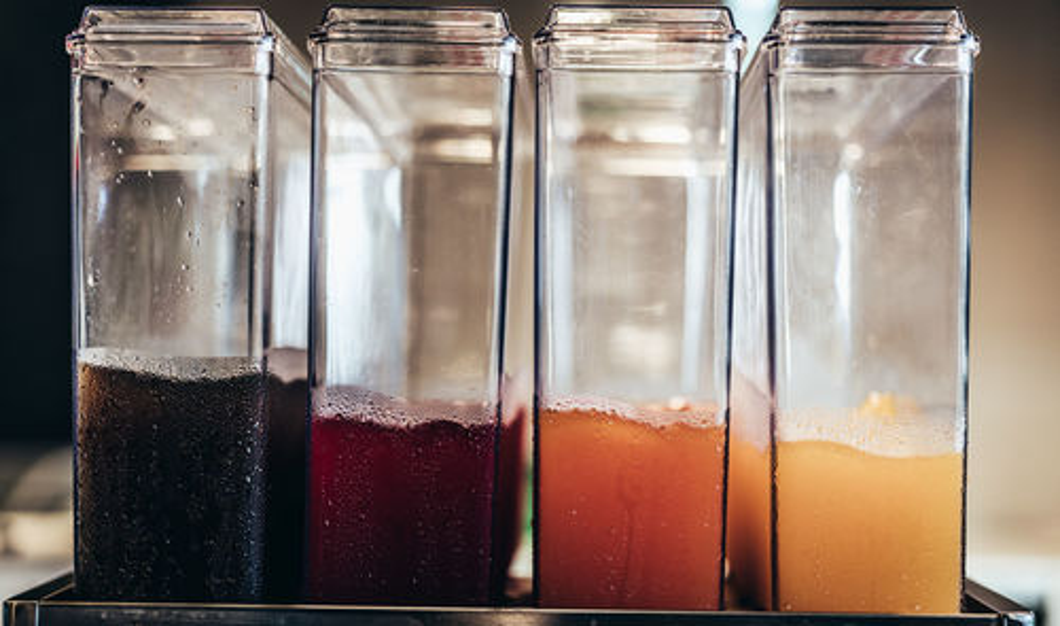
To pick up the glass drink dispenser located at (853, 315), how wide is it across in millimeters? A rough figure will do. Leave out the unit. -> 117
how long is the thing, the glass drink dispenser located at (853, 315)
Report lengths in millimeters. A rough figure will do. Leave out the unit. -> 310
